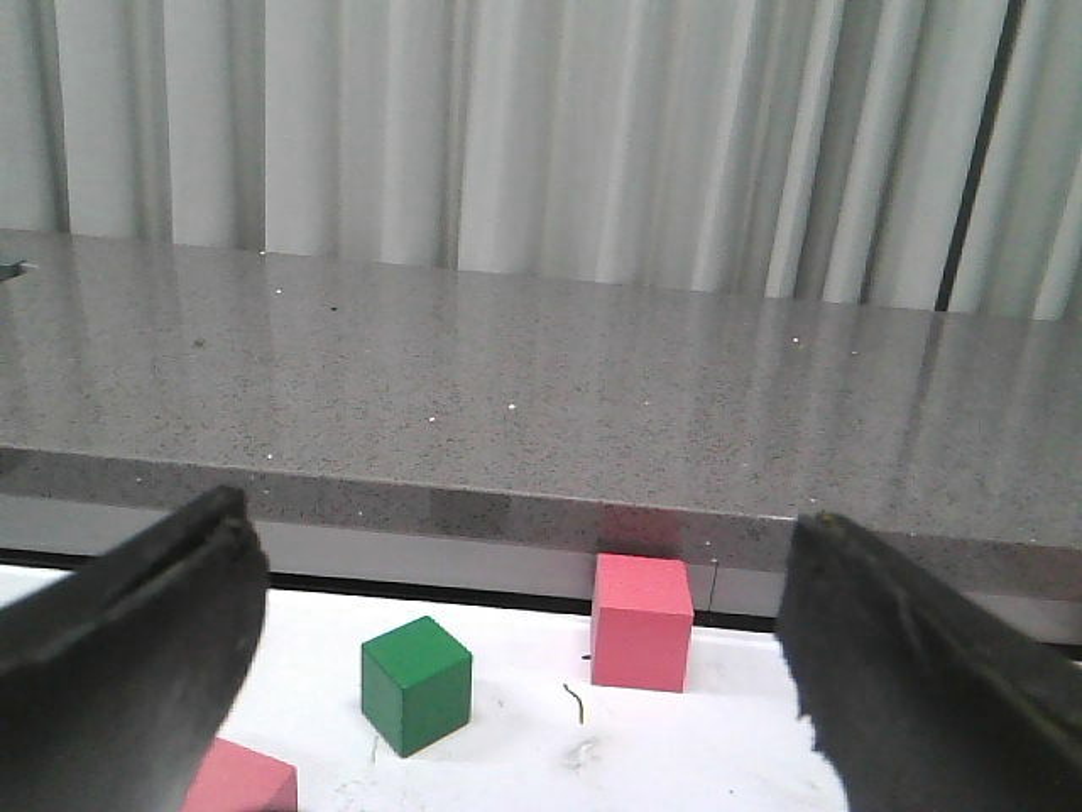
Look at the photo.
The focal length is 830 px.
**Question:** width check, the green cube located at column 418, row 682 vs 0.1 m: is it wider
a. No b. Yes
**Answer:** a

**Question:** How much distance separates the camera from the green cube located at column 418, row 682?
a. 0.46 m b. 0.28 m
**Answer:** a

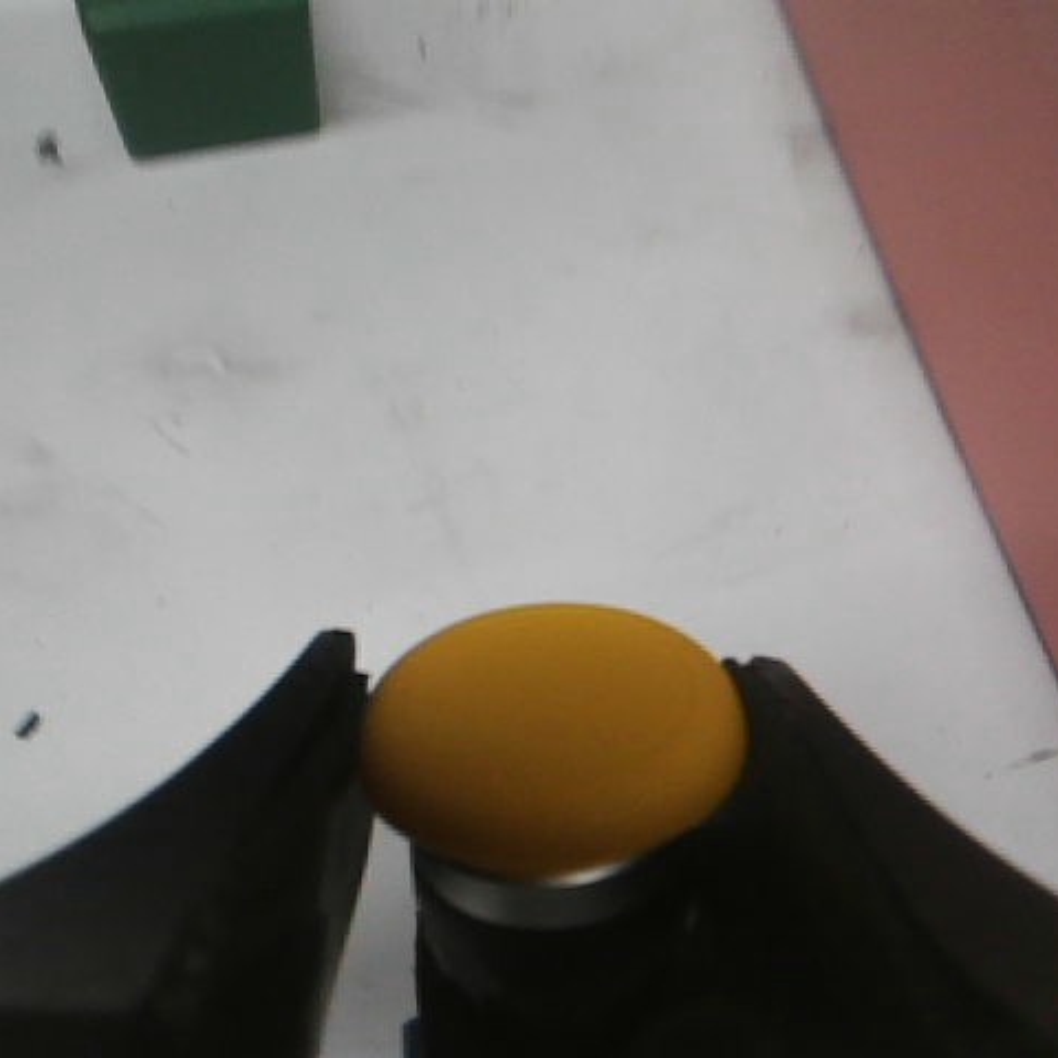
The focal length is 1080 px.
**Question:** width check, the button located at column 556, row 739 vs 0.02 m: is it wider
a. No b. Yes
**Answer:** b

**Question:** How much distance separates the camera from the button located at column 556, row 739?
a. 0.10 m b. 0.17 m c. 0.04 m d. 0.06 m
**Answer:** a

